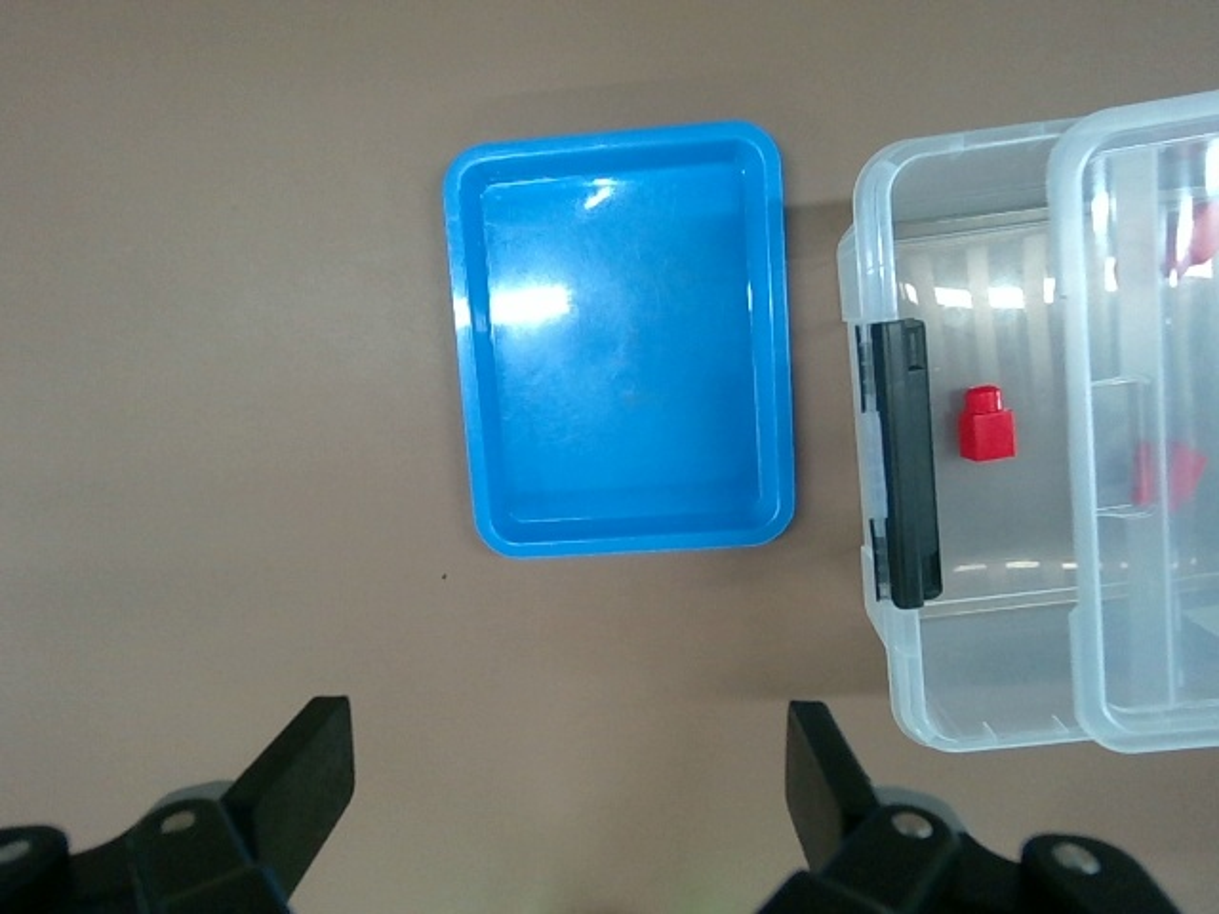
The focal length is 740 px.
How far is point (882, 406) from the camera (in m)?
0.45
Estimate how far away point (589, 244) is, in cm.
60.3
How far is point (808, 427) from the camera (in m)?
0.61
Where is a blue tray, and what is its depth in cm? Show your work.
Pixel: (616, 258)
Edges: (610, 133), (632, 550)
Apparent size = √((632 − 610)² + (550 − 133)²) = 418 px
Actual size ≈ 33.0 cm
Distance from the camera = focal length × actual size / apparent size = 740 × 33.0 / 418 = 58.4 cm
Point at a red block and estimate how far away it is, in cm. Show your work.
Pixel: (987, 427)
Edges: (983, 385), (988, 459)
Apparent size = √((988 − 983)² + (459 − 385)²) = 74 px
Actual size ≈ 5.9 cm
Distance from the camera = focal length × actual size / apparent size = 740 × 5.9 / 74 = 59.0 cm
